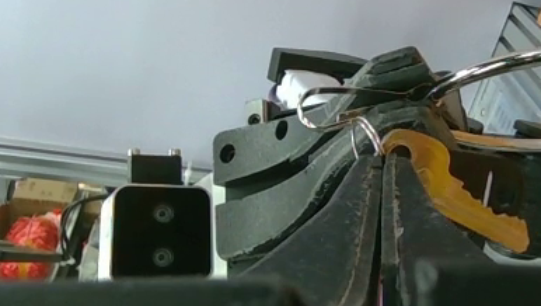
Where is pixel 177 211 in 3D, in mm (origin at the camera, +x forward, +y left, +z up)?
(268, 37, -24)

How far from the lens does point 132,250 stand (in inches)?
10.27

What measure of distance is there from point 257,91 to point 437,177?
54.0 centimetres

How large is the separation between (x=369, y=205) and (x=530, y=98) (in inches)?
22.09

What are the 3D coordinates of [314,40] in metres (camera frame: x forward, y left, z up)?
(0.681, -0.051, 0.128)

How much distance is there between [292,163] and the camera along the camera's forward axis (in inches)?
8.59

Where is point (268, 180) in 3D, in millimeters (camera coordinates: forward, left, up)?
(231, 0, -10)

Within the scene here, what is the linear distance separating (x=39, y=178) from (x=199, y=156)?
17.9cm

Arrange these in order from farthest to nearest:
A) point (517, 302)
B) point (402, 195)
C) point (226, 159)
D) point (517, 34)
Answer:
point (517, 34) → point (226, 159) → point (402, 195) → point (517, 302)

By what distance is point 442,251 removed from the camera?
83 millimetres

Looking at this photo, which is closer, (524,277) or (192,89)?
(524,277)

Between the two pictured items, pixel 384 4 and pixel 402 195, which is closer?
pixel 402 195

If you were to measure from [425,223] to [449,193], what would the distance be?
10.5 cm

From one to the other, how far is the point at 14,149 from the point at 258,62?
0.963 ft

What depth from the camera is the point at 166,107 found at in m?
0.731

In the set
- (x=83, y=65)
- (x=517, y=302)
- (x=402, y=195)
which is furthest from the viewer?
(x=83, y=65)

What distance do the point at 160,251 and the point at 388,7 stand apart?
18.82 inches

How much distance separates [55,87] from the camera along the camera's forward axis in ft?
2.344

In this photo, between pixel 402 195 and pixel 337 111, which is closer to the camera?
pixel 402 195

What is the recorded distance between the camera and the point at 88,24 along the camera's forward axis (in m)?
0.671

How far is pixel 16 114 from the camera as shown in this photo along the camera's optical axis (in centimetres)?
73.3

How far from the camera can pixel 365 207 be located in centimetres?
10.5

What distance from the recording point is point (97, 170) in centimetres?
75.6
